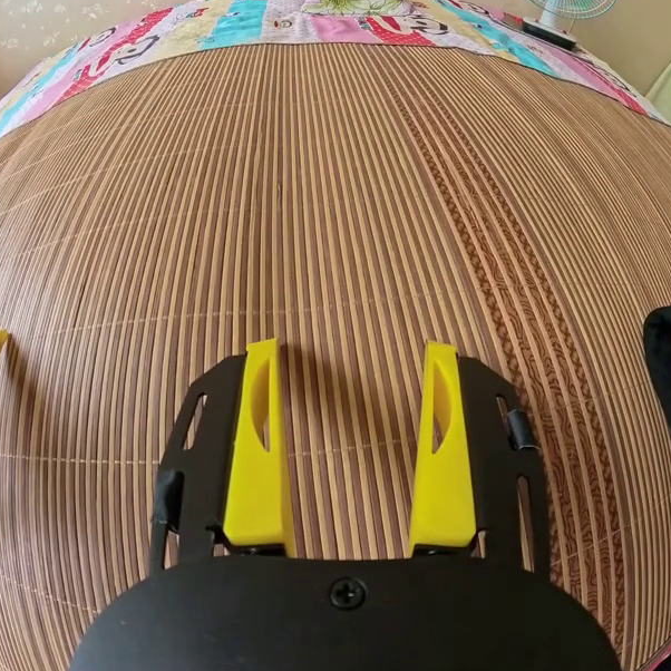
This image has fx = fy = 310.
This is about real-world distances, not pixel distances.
Find the distance between pixel column 386, row 221 and pixel column 466, row 97.
24.4 centimeters

what depth is pixel column 593, row 158 at
25.2 centimeters

Which has the larger distance to the camera, pixel column 546, row 281 or pixel column 466, row 97?
pixel column 466, row 97

